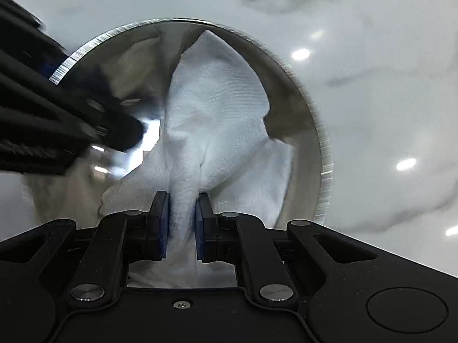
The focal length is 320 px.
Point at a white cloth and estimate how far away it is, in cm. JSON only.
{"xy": [214, 145], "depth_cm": 14.0}
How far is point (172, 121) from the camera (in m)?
0.15
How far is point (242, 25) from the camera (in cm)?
22.5
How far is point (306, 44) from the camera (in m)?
0.23
